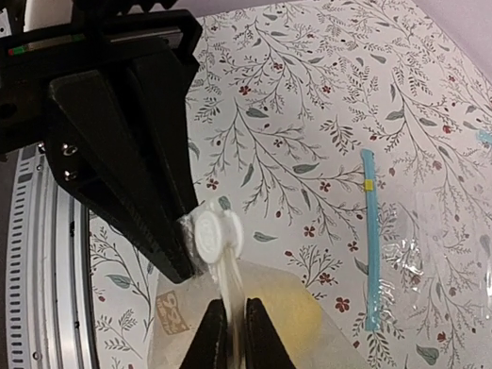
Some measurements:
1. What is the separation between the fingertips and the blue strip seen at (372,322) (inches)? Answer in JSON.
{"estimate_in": 11.1}
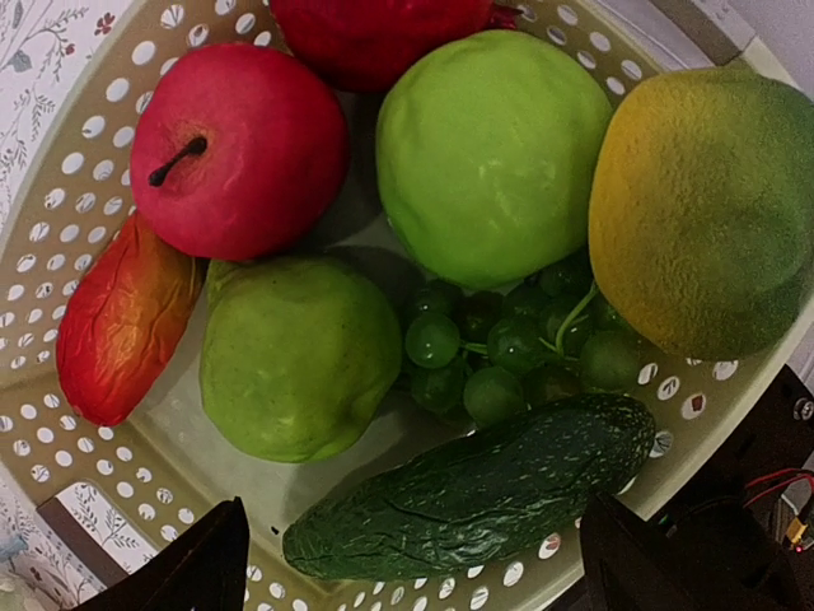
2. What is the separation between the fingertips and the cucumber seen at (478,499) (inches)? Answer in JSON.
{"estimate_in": 0.8}
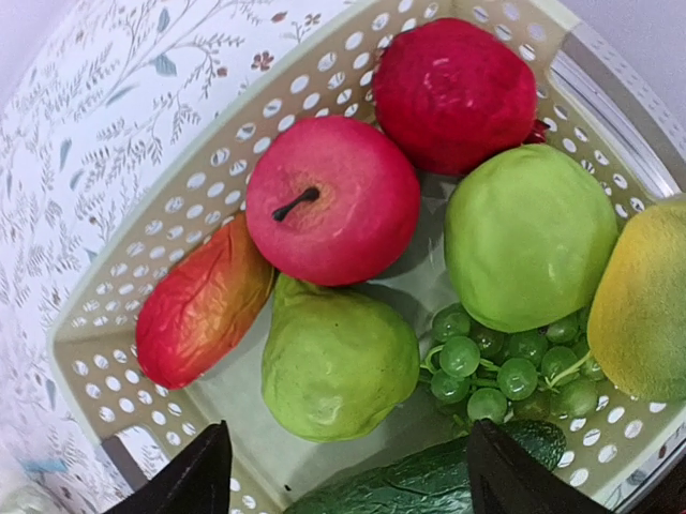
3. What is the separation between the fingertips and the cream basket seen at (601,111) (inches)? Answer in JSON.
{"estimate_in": 6.4}
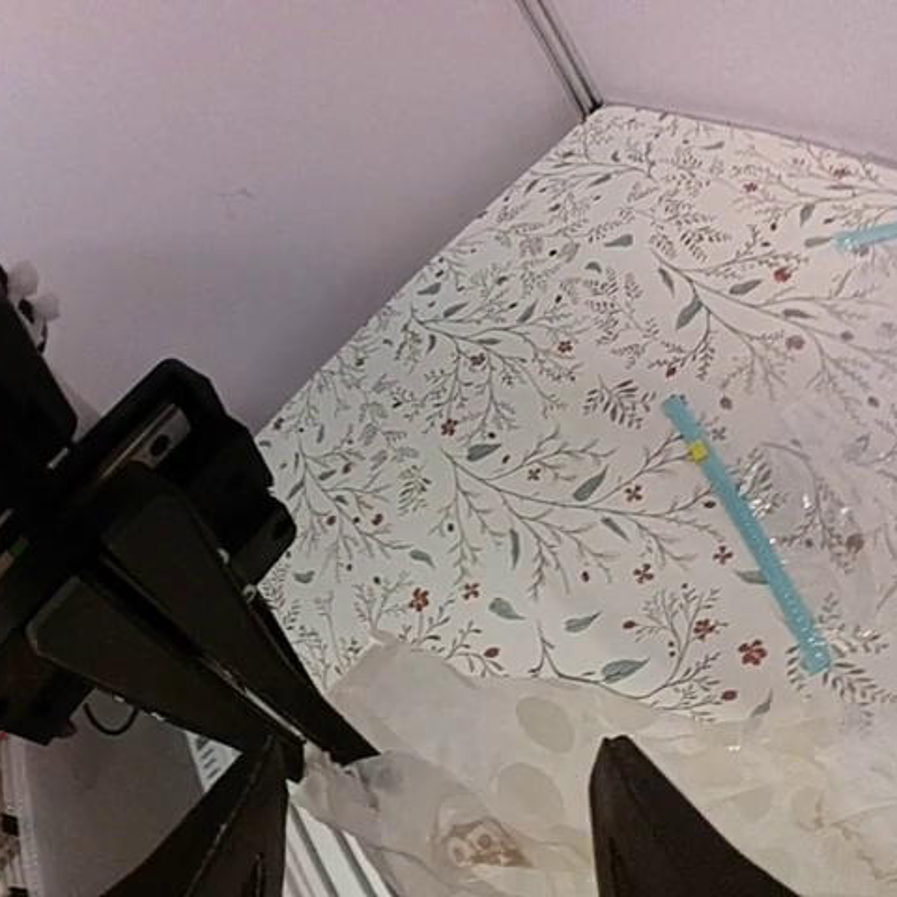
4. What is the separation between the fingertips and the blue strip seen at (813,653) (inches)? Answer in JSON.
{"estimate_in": 12.6}
